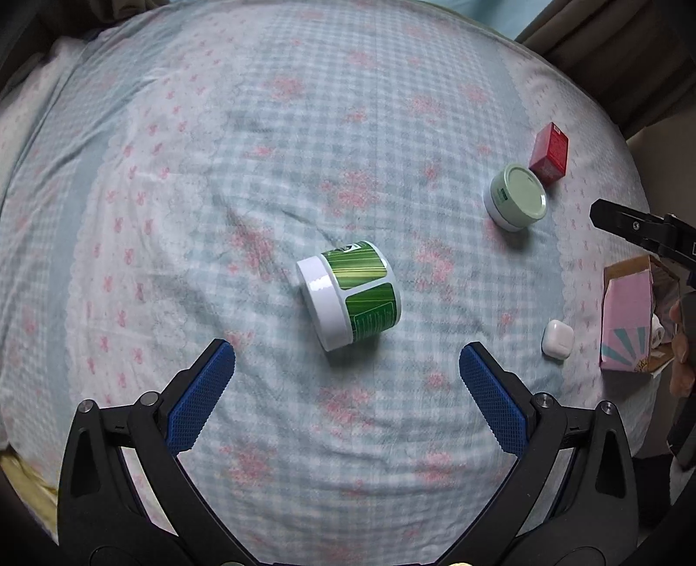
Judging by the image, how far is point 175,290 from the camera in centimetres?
19.8

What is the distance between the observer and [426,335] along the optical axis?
0.23 metres

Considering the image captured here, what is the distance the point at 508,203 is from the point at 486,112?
0.17 m

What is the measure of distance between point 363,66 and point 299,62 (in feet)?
0.28

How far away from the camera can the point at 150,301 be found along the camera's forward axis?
0.628ft

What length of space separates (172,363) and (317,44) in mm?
422

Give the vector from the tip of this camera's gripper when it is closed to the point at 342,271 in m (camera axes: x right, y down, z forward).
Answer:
(-0.003, -0.032, 0.036)

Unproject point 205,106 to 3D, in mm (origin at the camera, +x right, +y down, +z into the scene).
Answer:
(-165, -187, 237)

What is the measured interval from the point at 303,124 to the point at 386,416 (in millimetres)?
292

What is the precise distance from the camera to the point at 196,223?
21.3cm

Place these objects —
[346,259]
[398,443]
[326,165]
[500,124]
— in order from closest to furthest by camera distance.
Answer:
1. [346,259]
2. [398,443]
3. [326,165]
4. [500,124]

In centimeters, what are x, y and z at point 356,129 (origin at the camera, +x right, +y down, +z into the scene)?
(0.9, -14.5, 25.5)

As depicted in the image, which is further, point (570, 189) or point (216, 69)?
point (570, 189)

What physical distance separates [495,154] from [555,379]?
11.62 inches

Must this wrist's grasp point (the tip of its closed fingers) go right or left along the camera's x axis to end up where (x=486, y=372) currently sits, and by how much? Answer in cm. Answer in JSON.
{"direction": "right", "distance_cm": 5.1}

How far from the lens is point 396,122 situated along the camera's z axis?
0.867 ft

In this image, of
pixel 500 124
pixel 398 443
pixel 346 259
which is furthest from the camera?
pixel 500 124

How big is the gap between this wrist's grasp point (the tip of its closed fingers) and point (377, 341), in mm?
95

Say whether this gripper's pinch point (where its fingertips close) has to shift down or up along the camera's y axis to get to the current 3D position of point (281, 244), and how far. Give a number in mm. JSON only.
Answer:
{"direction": "up", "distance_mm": 54}

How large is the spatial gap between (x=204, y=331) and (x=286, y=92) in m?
0.26

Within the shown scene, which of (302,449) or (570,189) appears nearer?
(302,449)

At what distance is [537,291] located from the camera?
0.26 meters

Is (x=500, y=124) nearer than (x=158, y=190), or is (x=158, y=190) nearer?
(x=158, y=190)

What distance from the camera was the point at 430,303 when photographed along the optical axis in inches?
9.13

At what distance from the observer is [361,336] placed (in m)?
0.18

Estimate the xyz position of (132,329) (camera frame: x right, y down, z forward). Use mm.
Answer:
(-199, 57, 183)

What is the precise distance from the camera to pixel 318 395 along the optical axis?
0.20 metres
